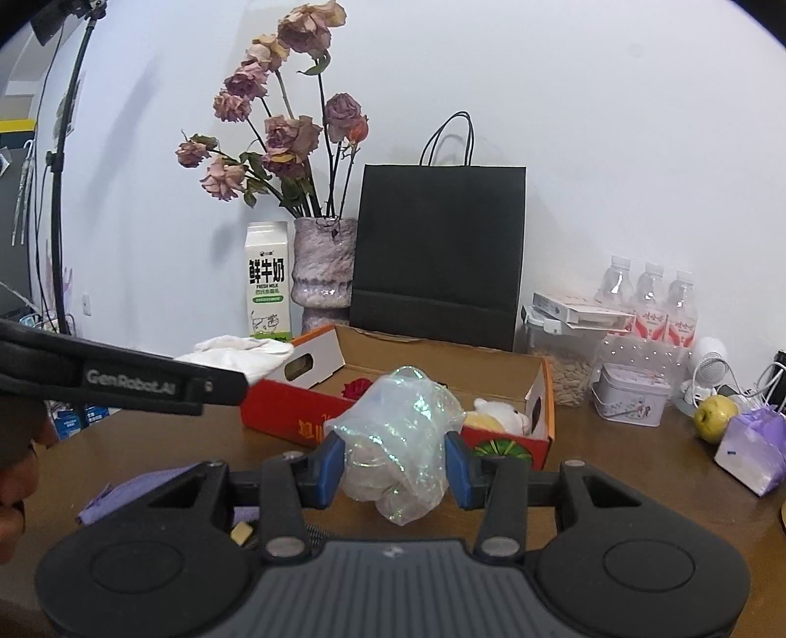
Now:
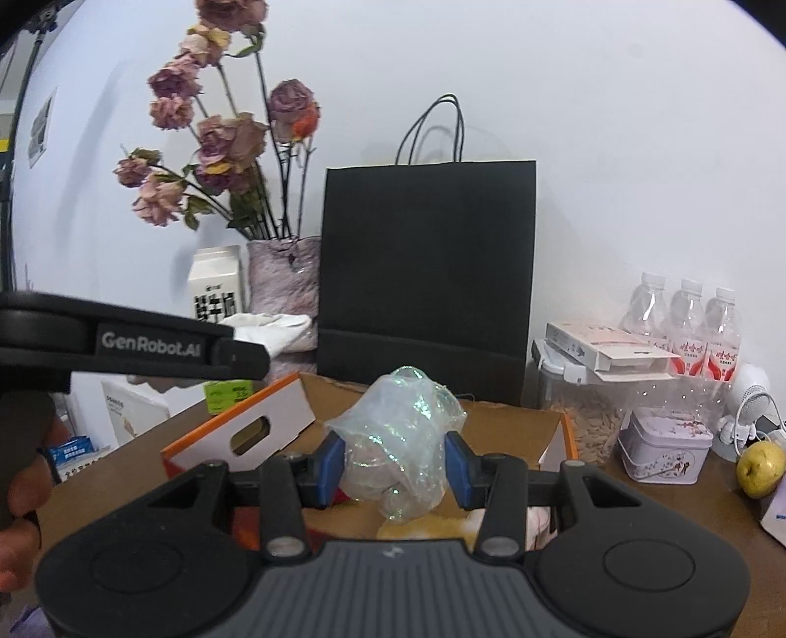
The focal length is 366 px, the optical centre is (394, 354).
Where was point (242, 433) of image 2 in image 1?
[291, 365]
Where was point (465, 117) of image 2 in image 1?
[475, 130]
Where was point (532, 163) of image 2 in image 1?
[523, 169]
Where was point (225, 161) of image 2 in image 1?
[288, 153]
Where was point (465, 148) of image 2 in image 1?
[474, 154]
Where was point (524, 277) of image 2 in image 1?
[514, 252]
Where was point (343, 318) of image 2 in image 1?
[372, 281]
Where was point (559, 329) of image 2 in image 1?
[541, 296]
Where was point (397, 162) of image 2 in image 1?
[420, 163]
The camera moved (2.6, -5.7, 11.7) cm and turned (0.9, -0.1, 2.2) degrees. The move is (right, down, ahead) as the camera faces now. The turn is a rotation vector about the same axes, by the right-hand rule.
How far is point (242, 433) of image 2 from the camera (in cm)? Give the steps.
Match in image 1: (291, 365)
Lens distortion: too large to triangulate
Estimated depth ≈ 36.9 cm
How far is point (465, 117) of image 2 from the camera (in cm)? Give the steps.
Match in image 1: (475, 130)
Lens distortion: too large to triangulate
Estimated depth ≈ 41.6 cm
